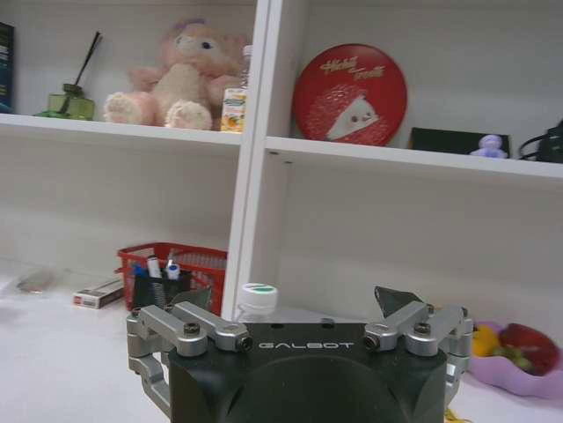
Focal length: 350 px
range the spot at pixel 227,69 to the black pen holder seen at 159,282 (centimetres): 44.8
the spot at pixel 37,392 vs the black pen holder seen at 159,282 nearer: spot at pixel 37,392
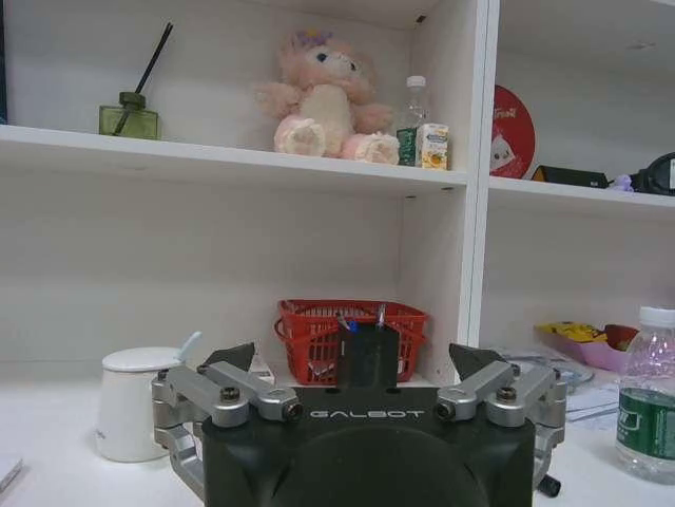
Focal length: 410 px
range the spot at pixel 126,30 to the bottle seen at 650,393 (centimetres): 91.8
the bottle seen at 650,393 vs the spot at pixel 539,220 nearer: bottle seen at 650,393
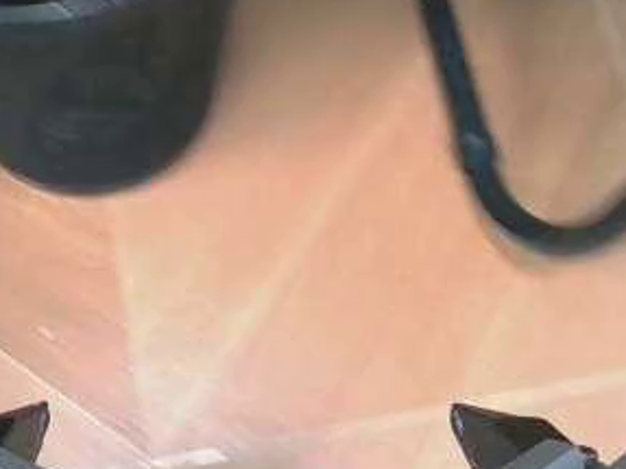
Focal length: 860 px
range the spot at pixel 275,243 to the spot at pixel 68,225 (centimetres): 16.6
